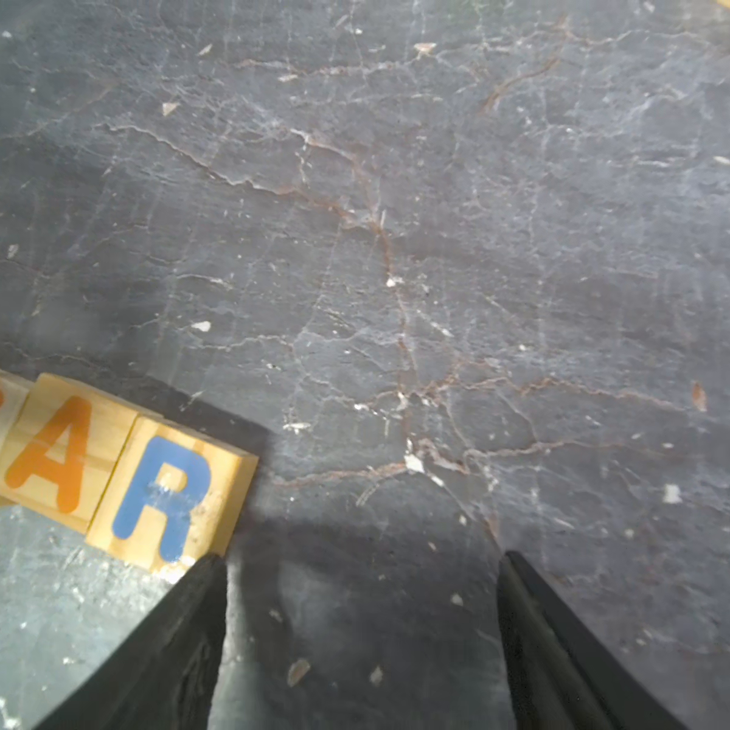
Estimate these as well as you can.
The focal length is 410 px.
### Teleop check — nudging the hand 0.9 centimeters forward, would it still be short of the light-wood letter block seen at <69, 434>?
yep

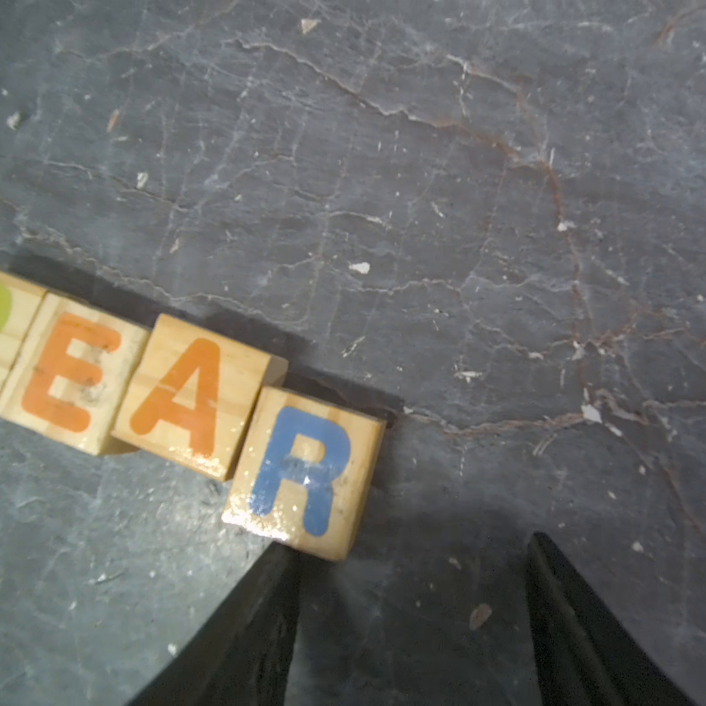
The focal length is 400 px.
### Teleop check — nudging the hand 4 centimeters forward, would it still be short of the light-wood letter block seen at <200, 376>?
nope

